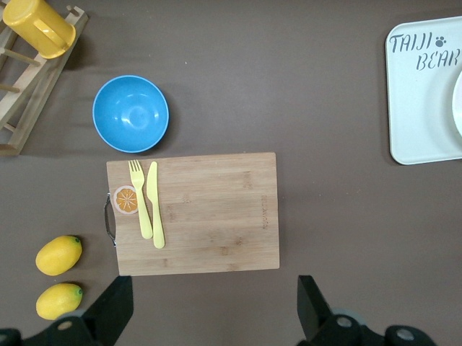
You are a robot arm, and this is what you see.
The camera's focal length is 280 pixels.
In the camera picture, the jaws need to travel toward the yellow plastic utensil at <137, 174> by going up.
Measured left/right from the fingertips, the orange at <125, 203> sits twenty centimetres to the left.
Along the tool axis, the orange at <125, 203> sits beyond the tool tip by thirty-eight centimetres.
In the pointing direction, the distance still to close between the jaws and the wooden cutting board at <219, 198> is thirty-nine centimetres.
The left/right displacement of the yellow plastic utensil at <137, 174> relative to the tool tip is eighteen centimetres to the left.
